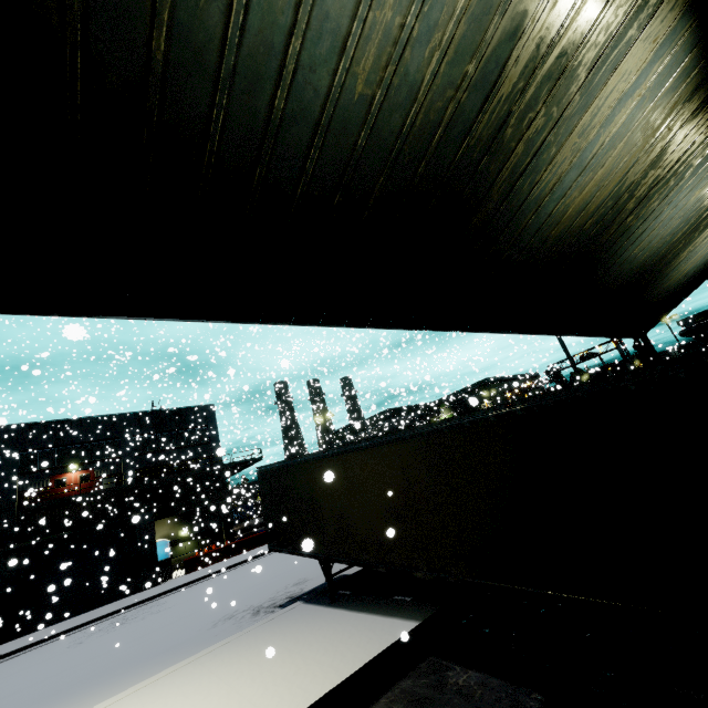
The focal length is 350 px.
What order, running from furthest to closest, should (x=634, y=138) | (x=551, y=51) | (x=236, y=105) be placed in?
(x=634, y=138)
(x=551, y=51)
(x=236, y=105)

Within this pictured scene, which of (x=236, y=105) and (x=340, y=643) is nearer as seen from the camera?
(x=236, y=105)

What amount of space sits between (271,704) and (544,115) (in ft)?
31.8

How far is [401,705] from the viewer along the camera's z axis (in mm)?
5688

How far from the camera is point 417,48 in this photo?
339 cm

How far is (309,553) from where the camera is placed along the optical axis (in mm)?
10289

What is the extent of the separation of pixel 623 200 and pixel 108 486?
1556 inches

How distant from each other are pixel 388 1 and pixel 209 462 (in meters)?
36.7

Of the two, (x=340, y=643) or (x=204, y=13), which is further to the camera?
(x=340, y=643)

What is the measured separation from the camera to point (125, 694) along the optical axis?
7.80 m

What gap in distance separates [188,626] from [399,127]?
16636 millimetres

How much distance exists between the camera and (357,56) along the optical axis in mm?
3203

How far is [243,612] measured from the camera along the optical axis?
1256 cm

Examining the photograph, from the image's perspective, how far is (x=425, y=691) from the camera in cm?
585

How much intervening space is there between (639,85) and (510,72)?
274cm

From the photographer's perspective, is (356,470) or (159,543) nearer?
(356,470)

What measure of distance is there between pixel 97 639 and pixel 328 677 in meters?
15.3

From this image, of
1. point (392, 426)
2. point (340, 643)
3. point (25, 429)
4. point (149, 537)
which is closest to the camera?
point (340, 643)

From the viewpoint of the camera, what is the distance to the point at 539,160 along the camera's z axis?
525 centimetres

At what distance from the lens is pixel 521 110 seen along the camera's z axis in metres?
4.46

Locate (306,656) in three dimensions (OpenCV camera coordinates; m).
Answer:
(-0.93, 6.02, 7.04)

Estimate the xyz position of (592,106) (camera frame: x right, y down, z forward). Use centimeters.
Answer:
(337, -350, 501)

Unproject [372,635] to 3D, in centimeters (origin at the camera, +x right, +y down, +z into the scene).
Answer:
(37, 564, 709)
